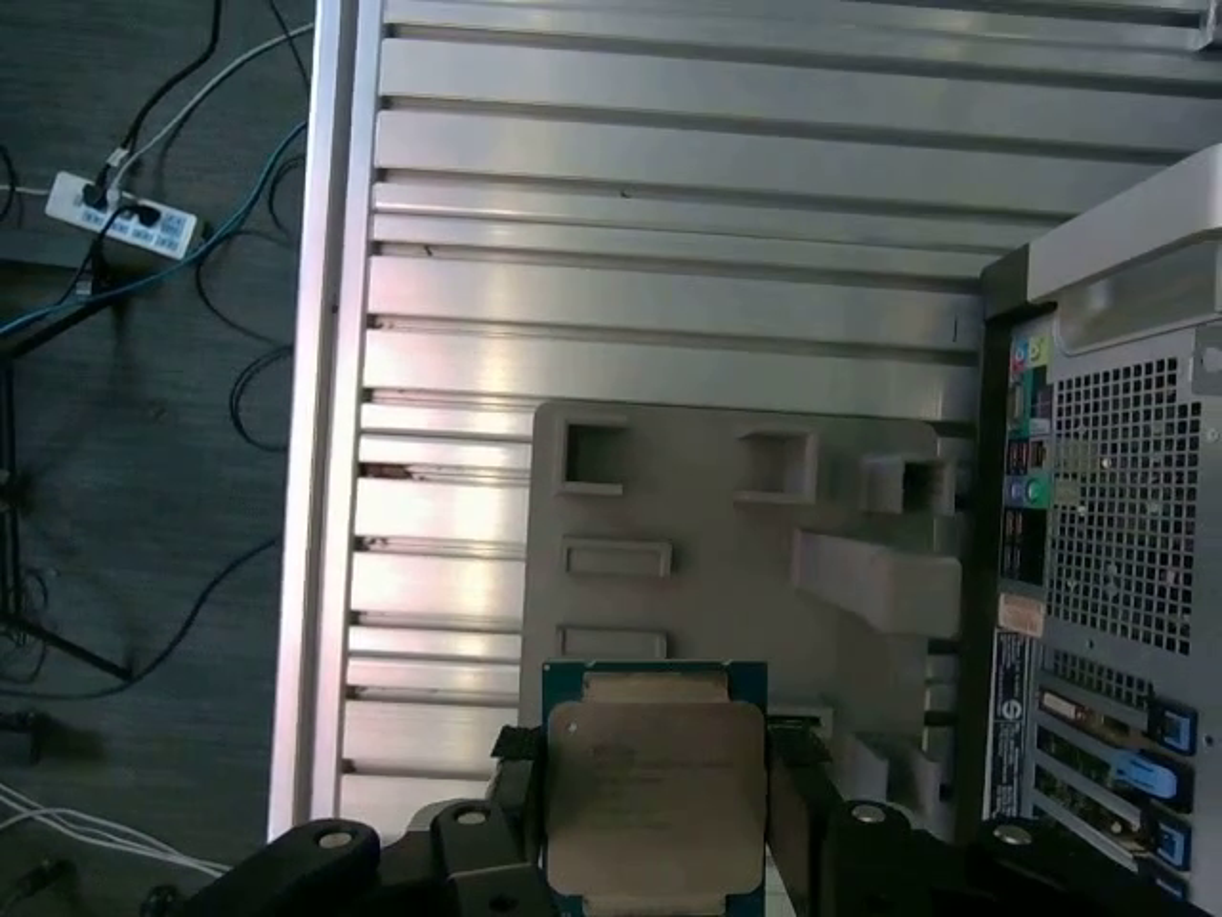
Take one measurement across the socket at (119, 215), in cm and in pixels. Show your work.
Physical size ≈ 23.2 cm
Edges: (49, 192), (191, 239)
Size in the image = √((191 - 49)² + (239 - 192)²) = 150 px
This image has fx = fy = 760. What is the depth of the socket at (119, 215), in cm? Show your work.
Distance from the camera = focal length × physical size / size in the image = 760 × 23.2 / 150 = 117.5 cm
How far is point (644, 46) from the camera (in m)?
0.41
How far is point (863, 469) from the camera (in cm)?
40.2
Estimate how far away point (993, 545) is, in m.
0.40
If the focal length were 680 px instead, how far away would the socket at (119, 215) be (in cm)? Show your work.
Distance from the camera = focal length × physical size / size in the image = 680 × 23.2 / 150 = 105.2 cm
